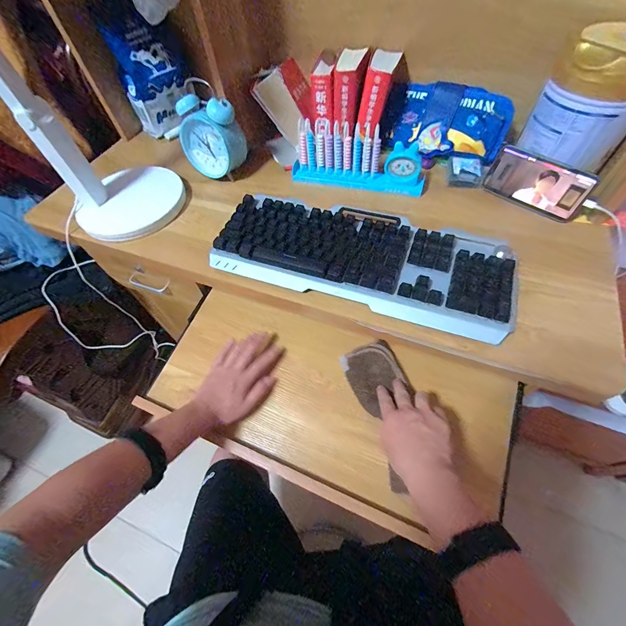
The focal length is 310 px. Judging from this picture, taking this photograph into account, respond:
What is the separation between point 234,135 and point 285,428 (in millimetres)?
515

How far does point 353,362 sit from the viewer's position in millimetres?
513

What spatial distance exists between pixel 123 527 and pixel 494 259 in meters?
0.751

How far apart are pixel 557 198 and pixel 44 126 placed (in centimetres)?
78.3

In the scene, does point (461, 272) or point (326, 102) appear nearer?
point (461, 272)

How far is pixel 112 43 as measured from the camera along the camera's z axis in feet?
2.009

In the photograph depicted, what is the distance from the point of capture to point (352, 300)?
43.4 centimetres

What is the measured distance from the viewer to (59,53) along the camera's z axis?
676 mm

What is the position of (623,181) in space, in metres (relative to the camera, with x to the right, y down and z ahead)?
(0.442, -0.187, 0.446)

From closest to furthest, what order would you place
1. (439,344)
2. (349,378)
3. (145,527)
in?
1. (439,344)
2. (349,378)
3. (145,527)

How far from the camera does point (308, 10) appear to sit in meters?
0.602

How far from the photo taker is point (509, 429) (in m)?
0.463

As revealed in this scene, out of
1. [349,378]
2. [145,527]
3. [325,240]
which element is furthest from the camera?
[145,527]

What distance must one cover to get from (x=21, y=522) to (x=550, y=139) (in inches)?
30.64

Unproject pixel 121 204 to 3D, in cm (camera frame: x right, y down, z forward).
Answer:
(-37.3, -21.0, 59.9)

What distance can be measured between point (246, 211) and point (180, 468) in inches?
20.73

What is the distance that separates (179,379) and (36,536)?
320 millimetres

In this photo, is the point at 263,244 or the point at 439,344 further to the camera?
the point at 263,244

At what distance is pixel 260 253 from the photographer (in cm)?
46.5

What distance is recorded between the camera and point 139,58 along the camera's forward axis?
63.2cm

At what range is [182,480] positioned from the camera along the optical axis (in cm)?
62.5

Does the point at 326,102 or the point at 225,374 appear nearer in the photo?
the point at 225,374

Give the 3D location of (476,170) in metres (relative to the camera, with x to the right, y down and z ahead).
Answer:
(0.287, -0.251, 0.548)
